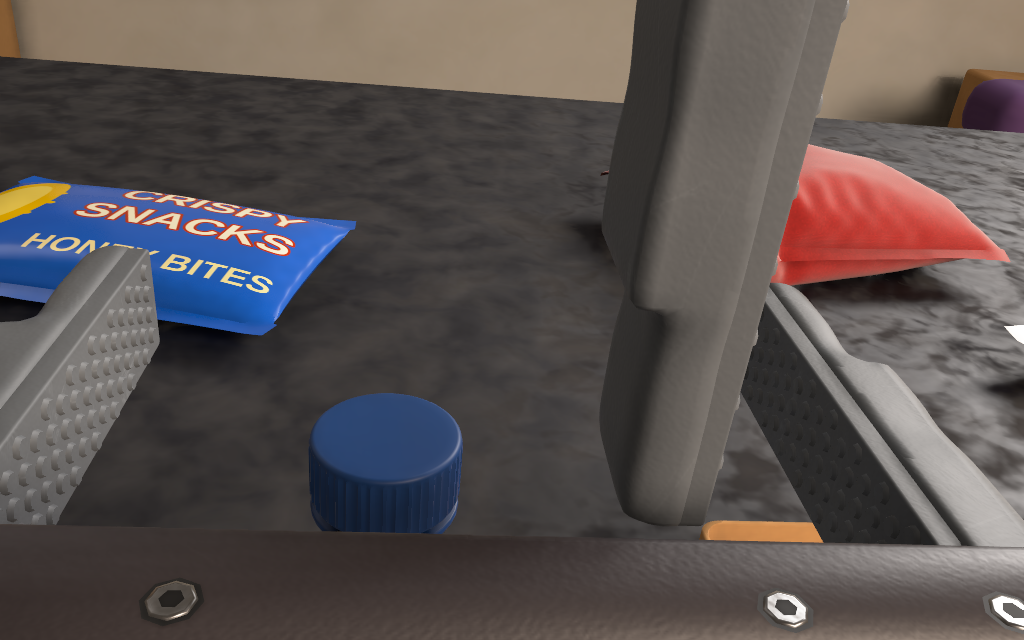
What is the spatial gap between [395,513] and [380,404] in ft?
0.091

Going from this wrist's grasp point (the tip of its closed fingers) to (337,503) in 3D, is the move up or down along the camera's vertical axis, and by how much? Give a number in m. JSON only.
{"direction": "down", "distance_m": 0.038}

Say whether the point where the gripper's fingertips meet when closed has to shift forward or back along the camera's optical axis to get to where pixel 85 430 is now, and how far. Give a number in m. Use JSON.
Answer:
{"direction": "back", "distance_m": 0.036}

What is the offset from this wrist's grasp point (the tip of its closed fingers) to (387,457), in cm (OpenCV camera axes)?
(-1.5, 2.9, 0.8)

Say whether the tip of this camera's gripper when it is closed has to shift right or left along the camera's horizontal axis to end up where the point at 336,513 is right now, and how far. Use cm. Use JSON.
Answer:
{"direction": "left", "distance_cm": 2.5}

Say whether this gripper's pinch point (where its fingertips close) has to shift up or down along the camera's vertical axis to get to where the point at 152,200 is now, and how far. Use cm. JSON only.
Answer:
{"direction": "up", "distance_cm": 9.4}

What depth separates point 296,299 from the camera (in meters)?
0.646

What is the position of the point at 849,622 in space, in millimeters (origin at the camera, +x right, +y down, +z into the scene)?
(29, 26, 72)

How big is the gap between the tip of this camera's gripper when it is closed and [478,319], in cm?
48.1

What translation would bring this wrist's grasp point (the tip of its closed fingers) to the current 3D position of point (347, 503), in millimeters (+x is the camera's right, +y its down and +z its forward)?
(-22, 38, 5)

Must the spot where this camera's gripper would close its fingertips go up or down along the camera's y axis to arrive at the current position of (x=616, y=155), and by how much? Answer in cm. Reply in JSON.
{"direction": "up", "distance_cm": 1.7}

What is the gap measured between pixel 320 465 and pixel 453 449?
27 mm

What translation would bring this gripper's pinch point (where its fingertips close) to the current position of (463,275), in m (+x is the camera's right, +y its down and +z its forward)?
(-0.030, -0.035, 0.546)

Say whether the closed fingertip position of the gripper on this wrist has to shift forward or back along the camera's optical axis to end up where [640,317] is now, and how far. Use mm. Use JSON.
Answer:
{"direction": "back", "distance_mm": 68}

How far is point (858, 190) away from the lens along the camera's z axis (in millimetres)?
749

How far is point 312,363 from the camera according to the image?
1.869ft

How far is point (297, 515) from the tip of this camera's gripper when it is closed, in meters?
0.313

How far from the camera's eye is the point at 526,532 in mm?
446

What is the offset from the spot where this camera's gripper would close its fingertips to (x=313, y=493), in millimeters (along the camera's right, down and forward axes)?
(-31, 38, 14)
